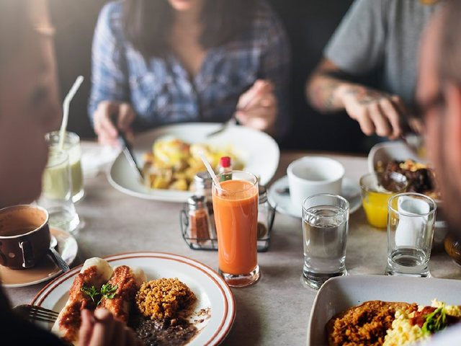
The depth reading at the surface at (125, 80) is 66.0 inches.
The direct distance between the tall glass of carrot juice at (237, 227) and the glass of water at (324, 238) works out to 4.5 inches.
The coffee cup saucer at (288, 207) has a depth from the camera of 47.5 inches.
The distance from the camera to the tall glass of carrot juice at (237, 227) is 41.7 inches.
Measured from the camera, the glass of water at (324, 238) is 41.4 inches away.
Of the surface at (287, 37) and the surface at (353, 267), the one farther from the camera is the surface at (287, 37).
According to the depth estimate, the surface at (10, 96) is 33.4 inches from the camera.
